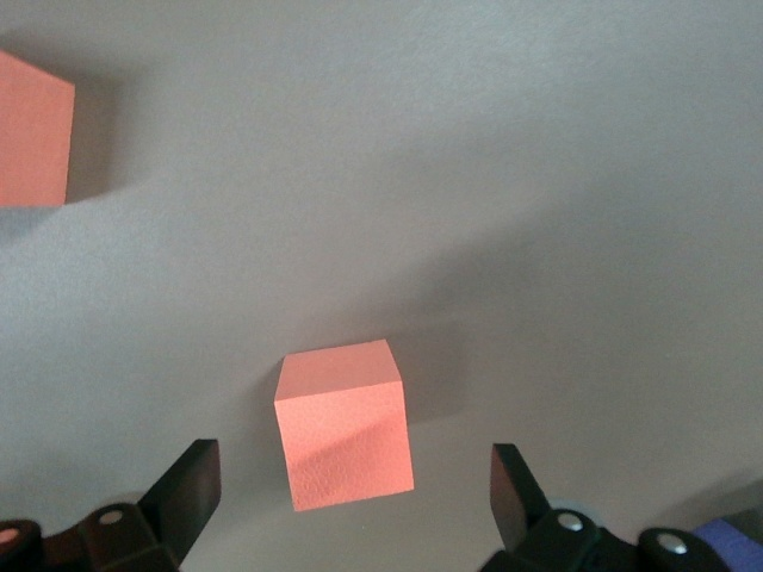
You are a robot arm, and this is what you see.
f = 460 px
| hand lateral shift for the orange block (metres; positive means right) | -0.008 |
| forward reach from the fingertips to the orange block (metres) | 0.051 |
